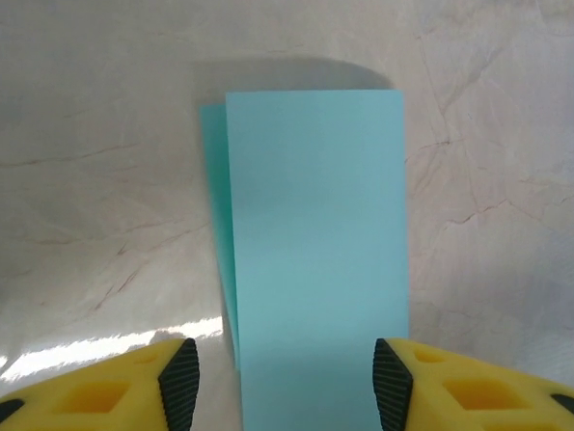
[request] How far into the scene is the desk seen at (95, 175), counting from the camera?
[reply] 11.1 cm
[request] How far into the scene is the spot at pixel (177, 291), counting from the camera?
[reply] 13.3 cm
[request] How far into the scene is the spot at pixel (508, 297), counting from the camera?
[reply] 28.5 cm
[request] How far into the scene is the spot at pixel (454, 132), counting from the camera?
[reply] 20.8 cm
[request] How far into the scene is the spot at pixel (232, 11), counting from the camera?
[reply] 12.5 cm
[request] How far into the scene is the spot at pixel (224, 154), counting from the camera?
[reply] 13.3 cm
